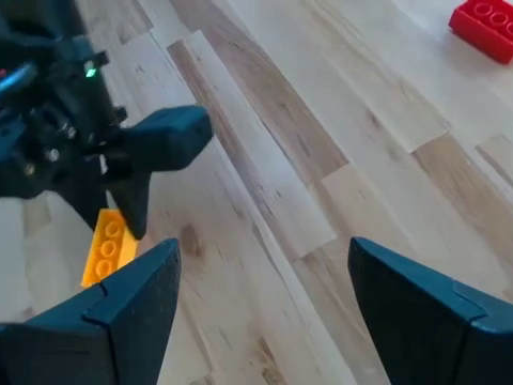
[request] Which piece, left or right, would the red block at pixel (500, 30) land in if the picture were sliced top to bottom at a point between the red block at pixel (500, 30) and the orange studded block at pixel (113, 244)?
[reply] right
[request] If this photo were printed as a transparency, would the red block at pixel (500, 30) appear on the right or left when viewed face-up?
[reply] right
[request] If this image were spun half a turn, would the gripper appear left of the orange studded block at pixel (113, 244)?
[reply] yes
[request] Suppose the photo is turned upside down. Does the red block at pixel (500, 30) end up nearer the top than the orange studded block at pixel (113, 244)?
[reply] no
